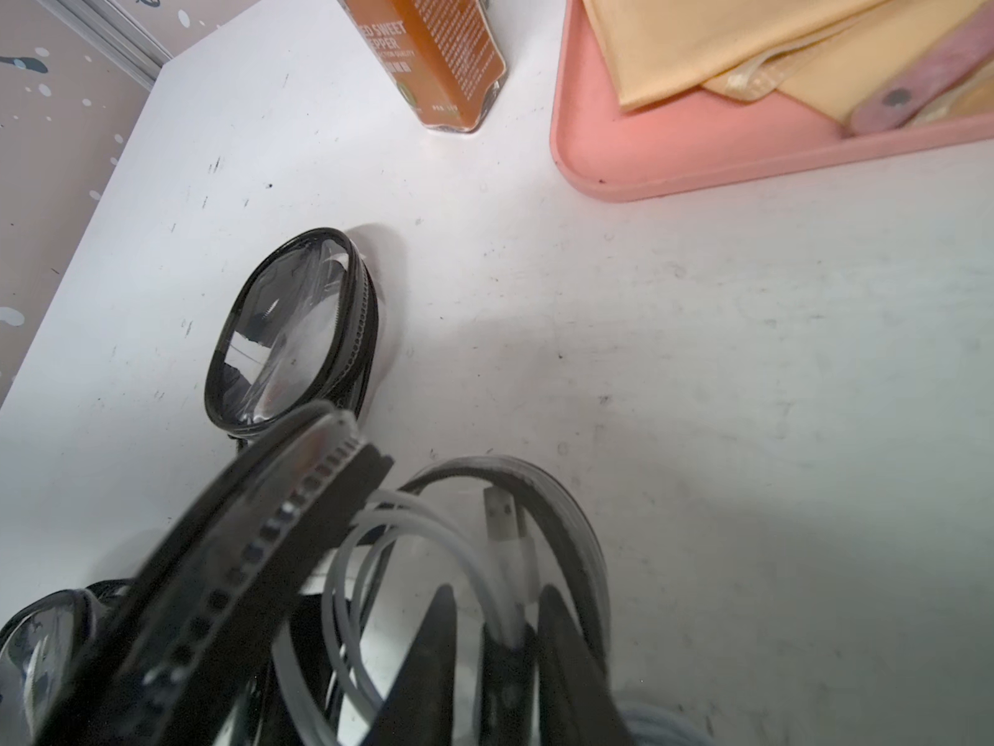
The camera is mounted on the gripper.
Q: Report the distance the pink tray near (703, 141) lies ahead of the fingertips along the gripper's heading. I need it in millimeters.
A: I'd say 114 millimeters.
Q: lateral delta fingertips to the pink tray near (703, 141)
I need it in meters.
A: Best guess: 0.077 meters to the right.
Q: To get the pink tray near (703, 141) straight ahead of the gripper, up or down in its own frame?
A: Move the gripper up.
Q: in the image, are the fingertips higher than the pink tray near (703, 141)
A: No.
